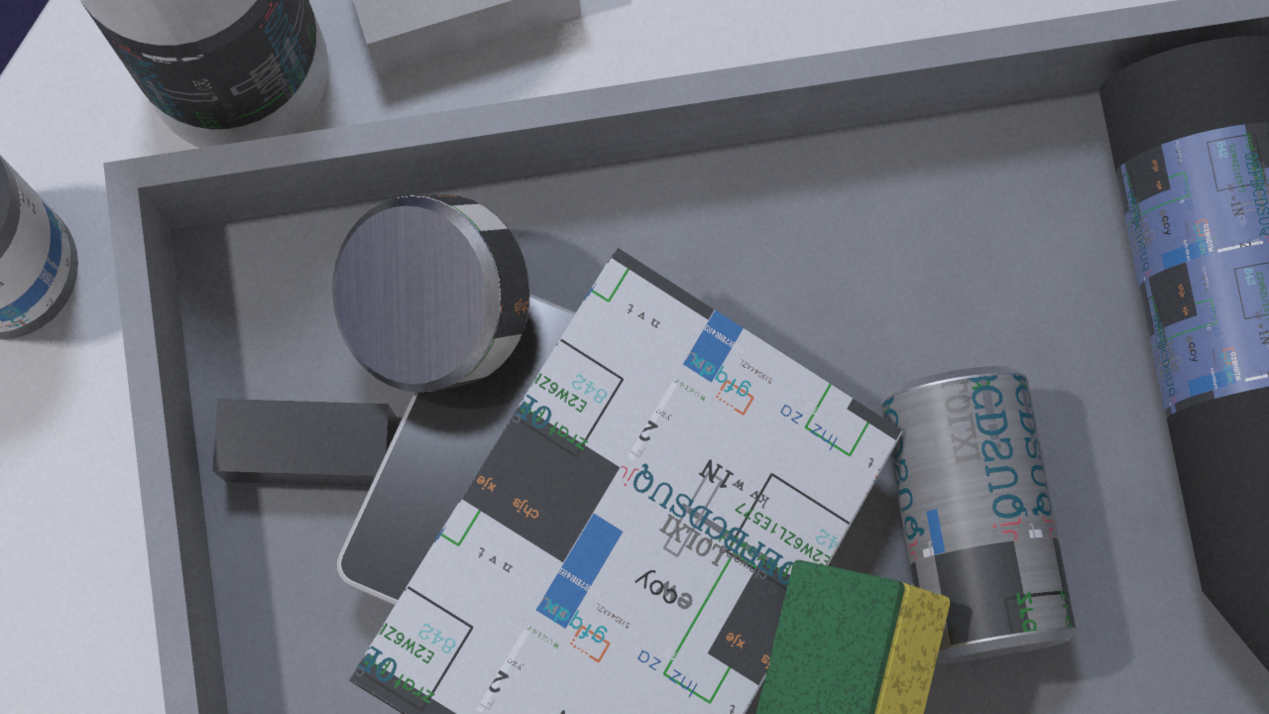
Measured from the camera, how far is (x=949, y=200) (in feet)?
3.597

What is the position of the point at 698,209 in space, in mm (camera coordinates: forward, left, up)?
(1097, -30, 69)

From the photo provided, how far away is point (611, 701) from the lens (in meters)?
0.966

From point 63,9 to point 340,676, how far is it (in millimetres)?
350

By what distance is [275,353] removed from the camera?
1084mm

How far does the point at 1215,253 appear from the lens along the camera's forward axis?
3.295ft

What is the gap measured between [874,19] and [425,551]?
33.7 cm

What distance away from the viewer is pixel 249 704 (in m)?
1.051

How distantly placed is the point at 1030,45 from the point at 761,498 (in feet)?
0.777

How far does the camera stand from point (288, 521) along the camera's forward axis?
106.8 centimetres

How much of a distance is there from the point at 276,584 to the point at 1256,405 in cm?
44.2

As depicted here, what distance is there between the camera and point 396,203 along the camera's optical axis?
1.003 meters

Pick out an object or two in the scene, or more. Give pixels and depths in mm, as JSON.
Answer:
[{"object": "can", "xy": [980, 511], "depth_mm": 1000}]

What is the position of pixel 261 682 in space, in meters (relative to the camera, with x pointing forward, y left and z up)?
(1.053, 0.169, -0.147)

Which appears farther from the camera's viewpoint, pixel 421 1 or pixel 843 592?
pixel 421 1

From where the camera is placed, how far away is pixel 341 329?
1022 millimetres

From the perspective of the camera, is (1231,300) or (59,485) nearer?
(1231,300)
